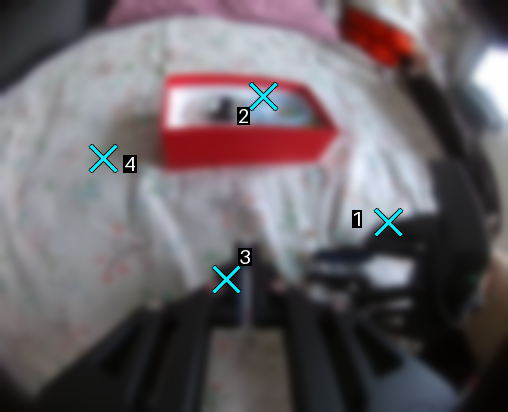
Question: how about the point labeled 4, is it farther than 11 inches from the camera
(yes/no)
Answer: no

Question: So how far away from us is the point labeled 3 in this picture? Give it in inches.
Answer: I'd estimate 3.4 inches.

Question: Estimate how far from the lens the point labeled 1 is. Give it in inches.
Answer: Its depth is about 6.1 inches.

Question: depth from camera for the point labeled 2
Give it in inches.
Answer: I'd estimate 8.0 inches.

